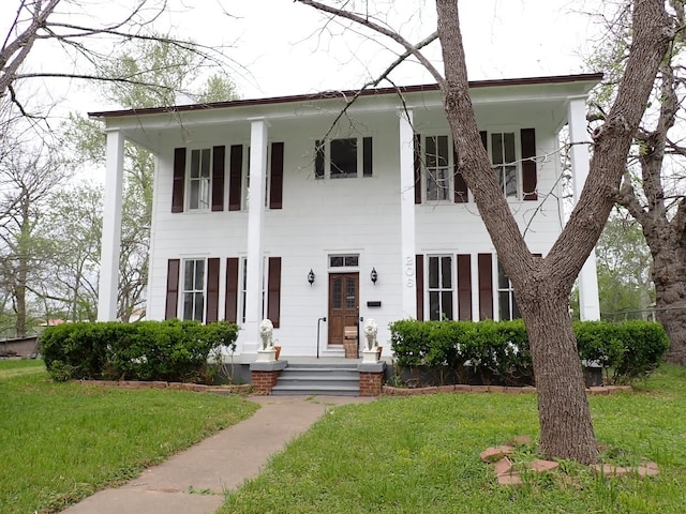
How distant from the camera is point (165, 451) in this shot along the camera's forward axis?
5074 millimetres

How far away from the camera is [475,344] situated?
8.41 meters

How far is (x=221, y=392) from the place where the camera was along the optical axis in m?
8.98

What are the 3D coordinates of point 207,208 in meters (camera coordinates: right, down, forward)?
(-3.36, -1.21, 12.67)

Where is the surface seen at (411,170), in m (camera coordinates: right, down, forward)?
(1.36, -1.72, 10.20)

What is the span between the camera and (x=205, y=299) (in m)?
12.2

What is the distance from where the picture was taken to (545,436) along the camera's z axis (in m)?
4.18

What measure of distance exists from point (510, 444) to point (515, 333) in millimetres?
3998

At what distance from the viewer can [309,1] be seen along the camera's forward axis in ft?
18.6

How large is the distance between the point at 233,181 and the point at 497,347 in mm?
7407

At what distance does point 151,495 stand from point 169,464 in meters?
0.90

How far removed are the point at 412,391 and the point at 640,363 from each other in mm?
3747

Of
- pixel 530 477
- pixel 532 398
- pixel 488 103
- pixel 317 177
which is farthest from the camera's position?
pixel 317 177

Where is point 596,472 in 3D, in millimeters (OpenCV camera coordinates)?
(1847, 1574, 3729)

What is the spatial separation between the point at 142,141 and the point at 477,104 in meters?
8.01

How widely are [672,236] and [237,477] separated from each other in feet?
39.4

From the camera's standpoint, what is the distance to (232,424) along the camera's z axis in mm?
6637

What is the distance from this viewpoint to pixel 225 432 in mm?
6227

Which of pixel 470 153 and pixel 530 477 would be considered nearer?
pixel 530 477

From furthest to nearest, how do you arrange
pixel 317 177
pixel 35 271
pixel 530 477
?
pixel 35 271 > pixel 317 177 > pixel 530 477

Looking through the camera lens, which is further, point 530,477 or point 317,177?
point 317,177

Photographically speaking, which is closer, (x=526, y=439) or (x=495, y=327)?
(x=526, y=439)

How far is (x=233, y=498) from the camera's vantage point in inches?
144
